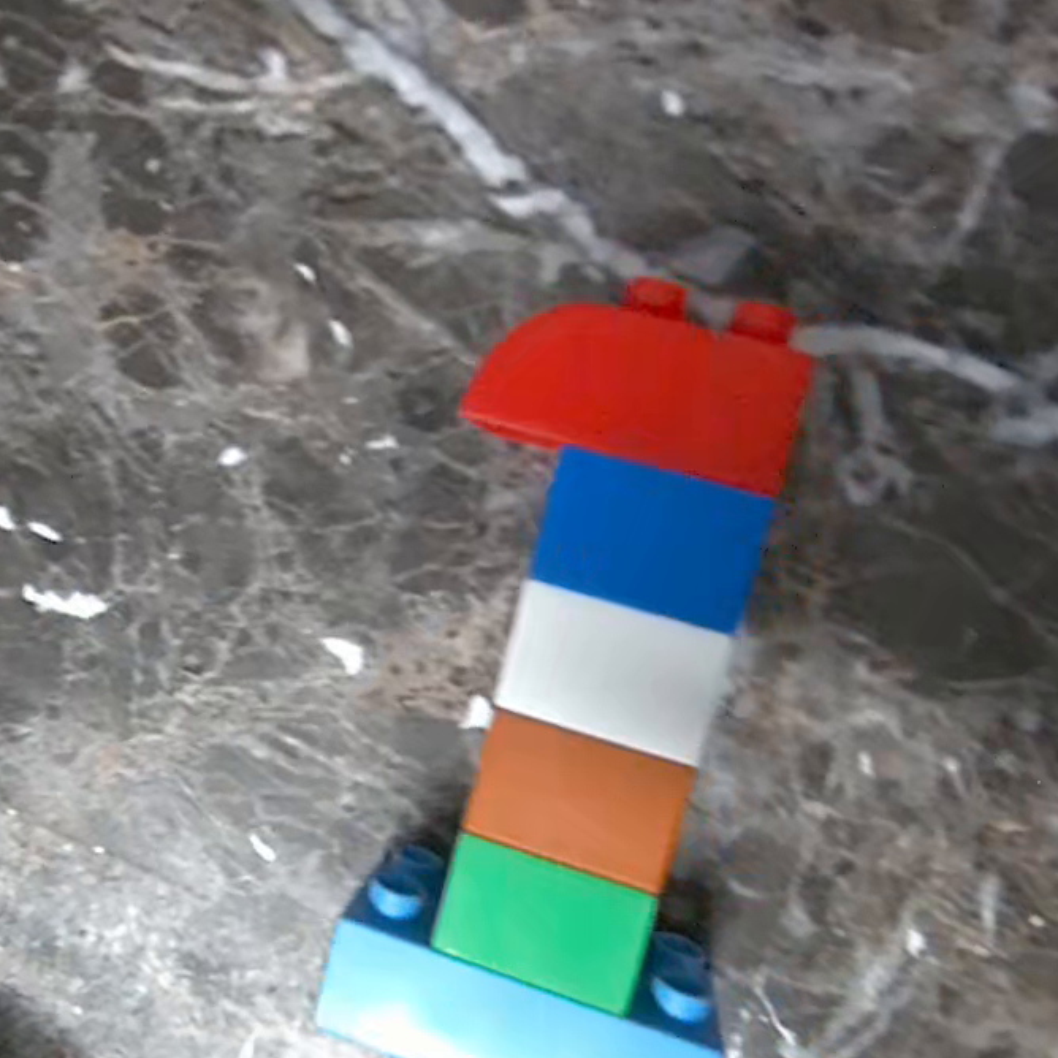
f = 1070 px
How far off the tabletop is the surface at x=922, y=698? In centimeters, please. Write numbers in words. zero centimetres
